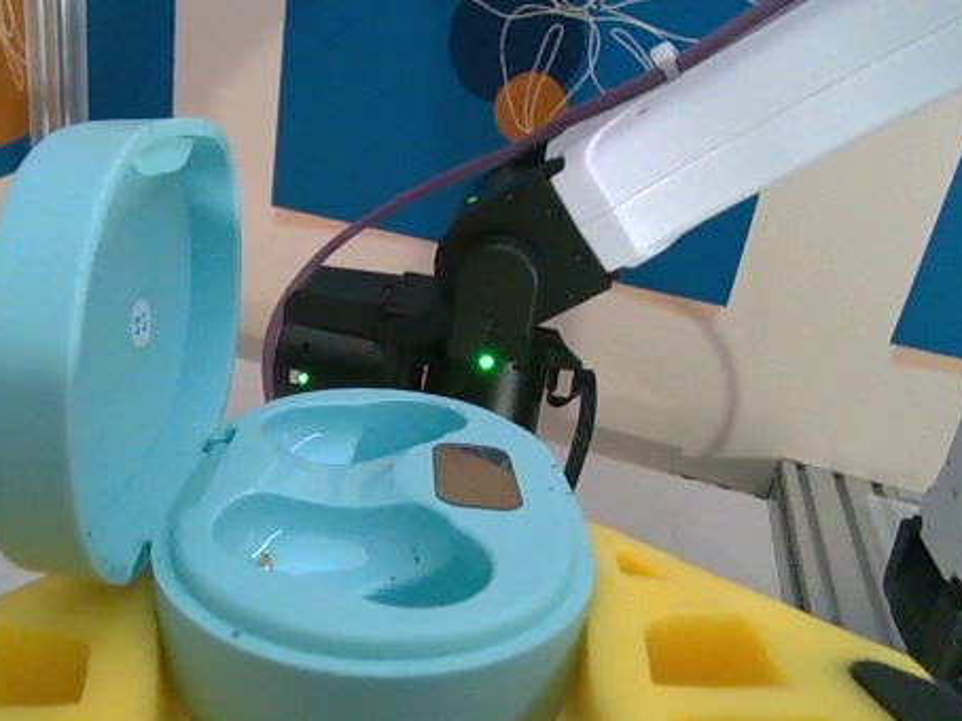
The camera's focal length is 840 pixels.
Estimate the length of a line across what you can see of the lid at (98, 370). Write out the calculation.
Real size ≈ 4.0 cm
Endpoints: (80, 575), (121, 121)
Size in the image = √((121 − 80)² + (575 − 121)²) = 456 px
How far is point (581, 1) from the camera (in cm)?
65.7
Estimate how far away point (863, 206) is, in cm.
63.2
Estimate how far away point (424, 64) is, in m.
0.71
